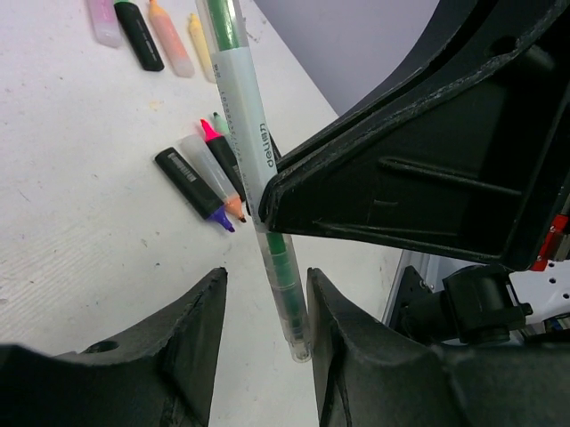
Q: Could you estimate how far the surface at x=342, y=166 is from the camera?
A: I'd say 96mm.
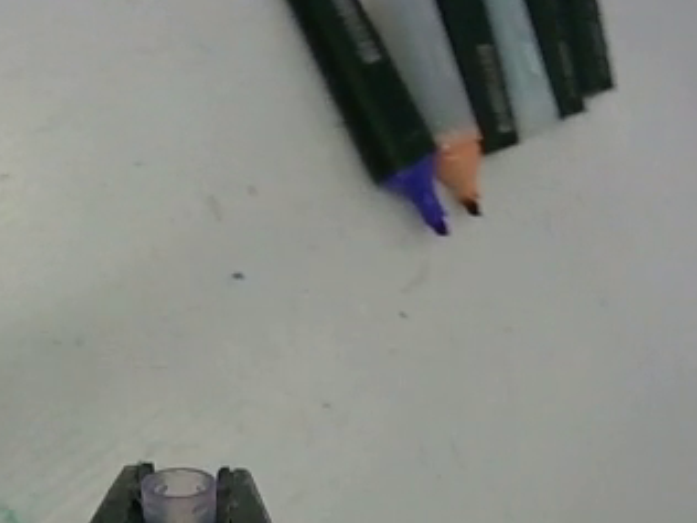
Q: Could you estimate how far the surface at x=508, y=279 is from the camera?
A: I'd say 331mm.
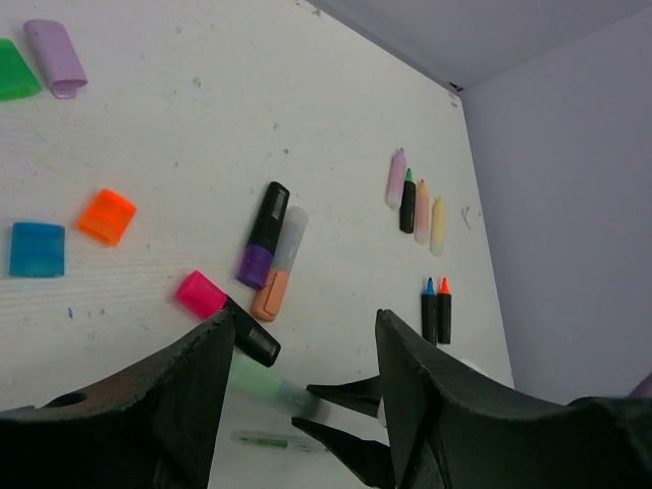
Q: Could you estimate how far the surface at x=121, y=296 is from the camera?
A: I'd say 270mm.
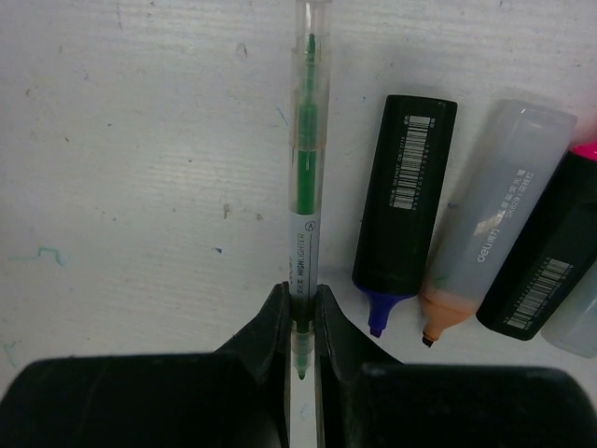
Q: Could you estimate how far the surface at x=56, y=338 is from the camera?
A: I'd say 217mm.
